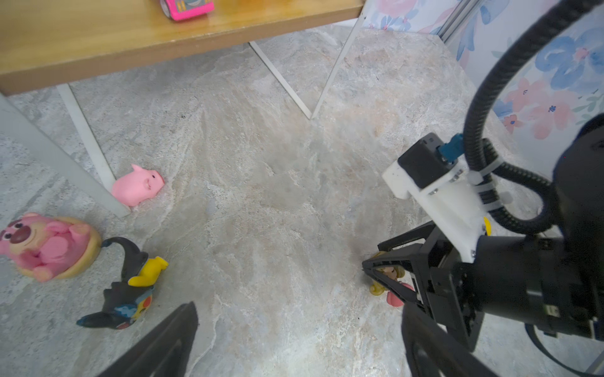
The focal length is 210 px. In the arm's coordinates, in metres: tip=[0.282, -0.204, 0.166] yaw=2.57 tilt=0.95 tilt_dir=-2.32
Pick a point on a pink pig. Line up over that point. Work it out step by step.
Pink pig: at (139, 185)
Spot straight below the gripper: (260, 310)
Gap right in the image ≈ -0.137 m
Gap up in the image ≈ 0.114 m
Image right, in the arm's axes = (cos(yaw), sin(yaw)) = (cos(2.57), sin(2.57)) = (-0.841, 0.541)
Image up, in the arm's axes = (-sin(yaw), cos(yaw)) = (-0.541, -0.841)
Move = gap right * image right + gap up * image up = -0.137 * (-0.841, 0.541) + 0.114 * (-0.541, -0.841) = (0.054, -0.170) m
Goal = tip + move = (0.282, -0.204) + (0.054, -0.170) = (0.336, -0.374) m
Distance to move = sqrt(0.054^2 + (-0.170)^2) = 0.178 m
Lined up before the move (within 0.02 m)? 0.178 >= 0.02, so no
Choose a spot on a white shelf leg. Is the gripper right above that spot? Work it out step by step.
White shelf leg: at (70, 170)
Spot straight below the gripper: (260, 310)
Gap right in the image ≈ -0.149 m
Gap up in the image ≈ 0.086 m
Image right, in the arm's axes = (cos(yaw), sin(yaw)) = (cos(2.57), sin(2.57)) = (-0.841, 0.541)
Image up, in the arm's axes = (-sin(yaw), cos(yaw)) = (-0.541, -0.841)
Move = gap right * image right + gap up * image up = -0.149 * (-0.841, 0.541) + 0.086 * (-0.541, -0.841) = (0.079, -0.153) m
Goal = tip + move = (0.282, -0.204) + (0.079, -0.153) = (0.361, -0.357) m
Distance to move = sqrt(0.079^2 + (-0.153)^2) = 0.172 m
Lined up (within 0.02 m)? 0.172 >= 0.02, so no
